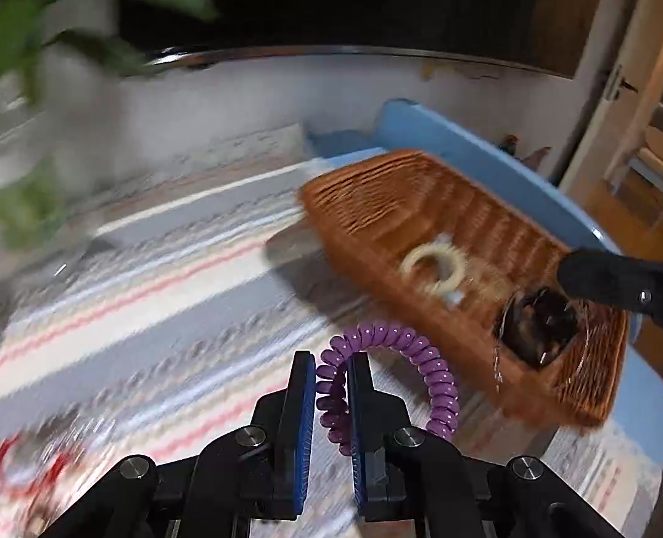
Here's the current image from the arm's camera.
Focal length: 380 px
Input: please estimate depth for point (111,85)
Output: 28.8 cm
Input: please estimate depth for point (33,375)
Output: 21.1 cm
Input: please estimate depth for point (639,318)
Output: 32.3 cm
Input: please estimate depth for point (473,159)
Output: 42.5 cm
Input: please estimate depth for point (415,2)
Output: 31.2 cm
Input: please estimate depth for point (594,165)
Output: 145.7 cm
